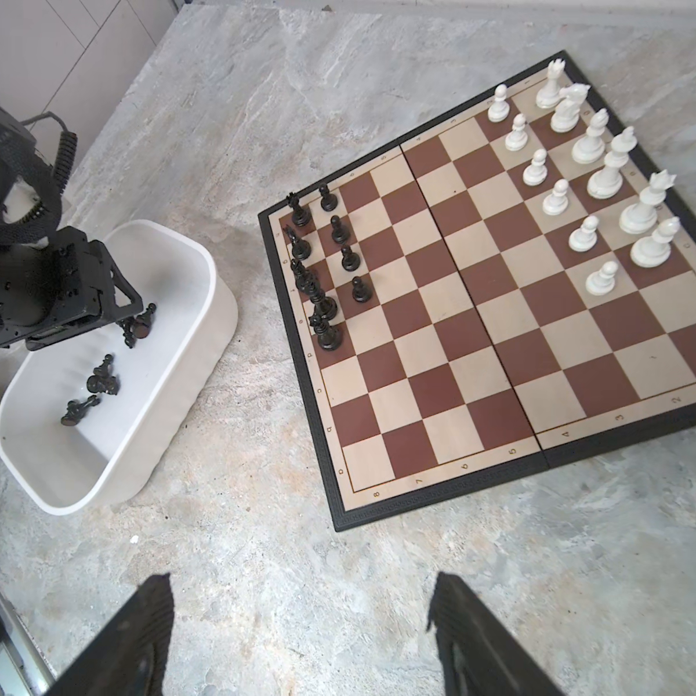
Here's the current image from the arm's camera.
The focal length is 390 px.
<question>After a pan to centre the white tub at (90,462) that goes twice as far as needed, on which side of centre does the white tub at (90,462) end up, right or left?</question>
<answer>right</answer>
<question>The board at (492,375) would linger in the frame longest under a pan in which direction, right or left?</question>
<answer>right</answer>
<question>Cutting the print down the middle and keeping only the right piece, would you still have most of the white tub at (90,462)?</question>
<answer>no</answer>
